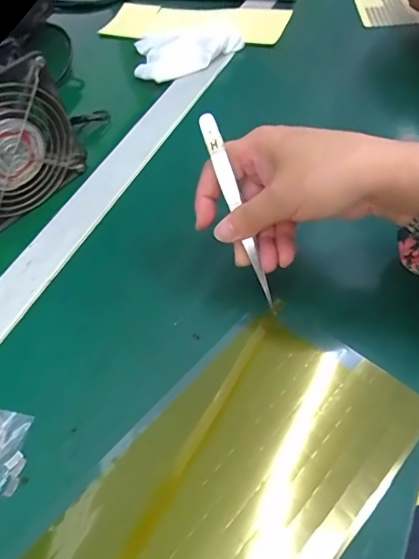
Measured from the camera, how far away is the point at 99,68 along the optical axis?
2.400 ft

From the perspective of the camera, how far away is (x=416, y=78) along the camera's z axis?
49.5 cm

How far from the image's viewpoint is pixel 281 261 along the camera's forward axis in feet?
1.002

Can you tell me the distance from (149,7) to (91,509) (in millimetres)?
641

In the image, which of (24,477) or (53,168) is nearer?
(24,477)

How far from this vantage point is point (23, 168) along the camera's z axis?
398mm

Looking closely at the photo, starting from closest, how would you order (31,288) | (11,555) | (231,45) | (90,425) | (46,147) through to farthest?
(11,555), (90,425), (31,288), (46,147), (231,45)

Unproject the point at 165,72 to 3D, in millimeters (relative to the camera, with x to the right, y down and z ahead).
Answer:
(-50, -236, 525)

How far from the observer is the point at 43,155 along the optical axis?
406mm

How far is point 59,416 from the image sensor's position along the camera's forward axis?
302 mm

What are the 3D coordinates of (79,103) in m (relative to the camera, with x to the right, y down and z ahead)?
(-0.216, -0.294, 0.765)

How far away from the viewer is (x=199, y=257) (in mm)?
363

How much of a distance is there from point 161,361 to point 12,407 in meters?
0.102

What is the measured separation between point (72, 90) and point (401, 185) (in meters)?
0.654

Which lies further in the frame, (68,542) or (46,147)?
(46,147)

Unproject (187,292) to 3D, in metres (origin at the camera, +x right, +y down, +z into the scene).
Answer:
(-0.017, 0.010, 0.355)

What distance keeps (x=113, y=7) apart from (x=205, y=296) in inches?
22.04

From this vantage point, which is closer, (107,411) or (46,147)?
(107,411)

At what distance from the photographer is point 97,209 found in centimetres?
40.8

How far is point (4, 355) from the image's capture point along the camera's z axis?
327 millimetres

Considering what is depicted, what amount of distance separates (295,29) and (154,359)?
459mm

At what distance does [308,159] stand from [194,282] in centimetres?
13.6

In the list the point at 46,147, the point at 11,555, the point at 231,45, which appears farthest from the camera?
the point at 231,45
